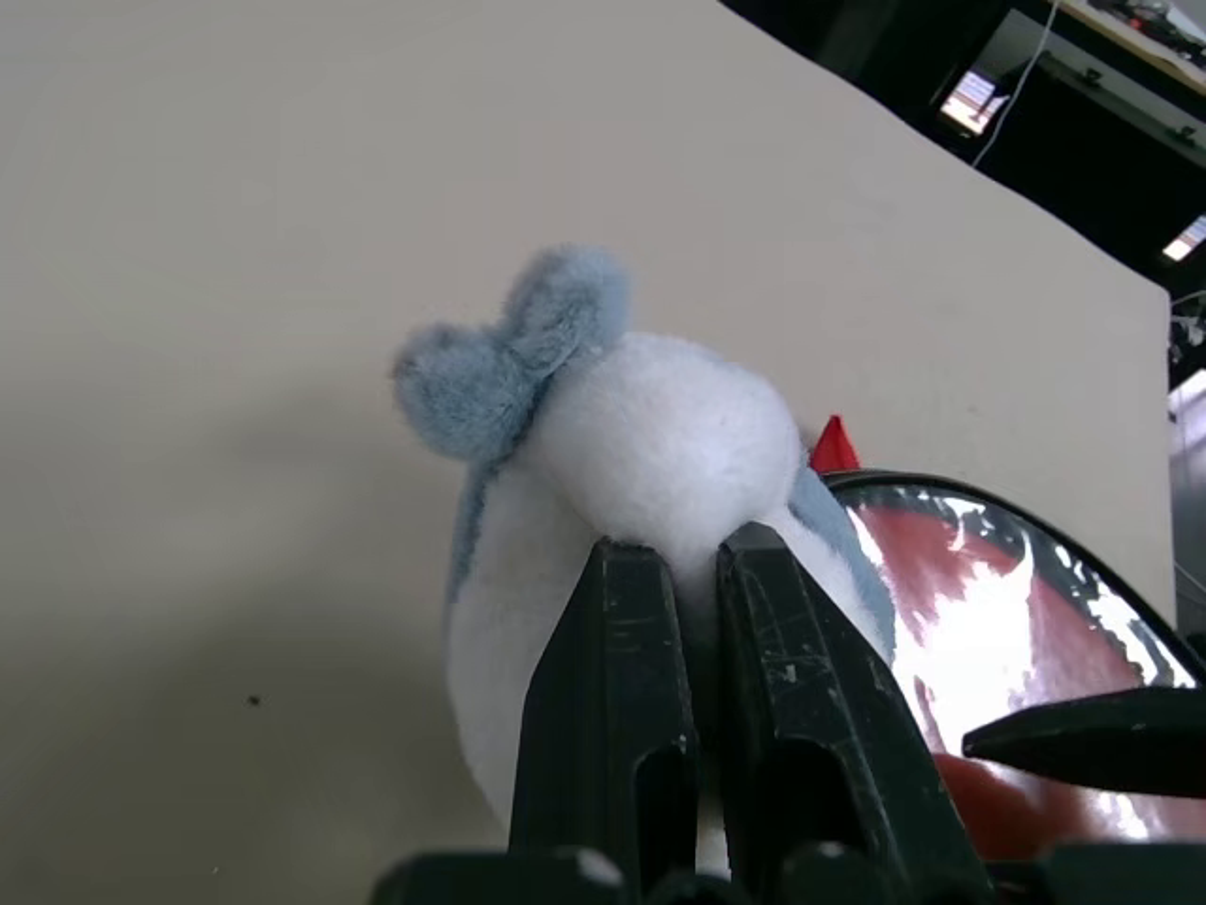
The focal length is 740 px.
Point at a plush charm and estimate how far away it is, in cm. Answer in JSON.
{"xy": [592, 428], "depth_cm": 9.3}
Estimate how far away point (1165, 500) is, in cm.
31.8
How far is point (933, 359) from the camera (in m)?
0.316
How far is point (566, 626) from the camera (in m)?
0.075
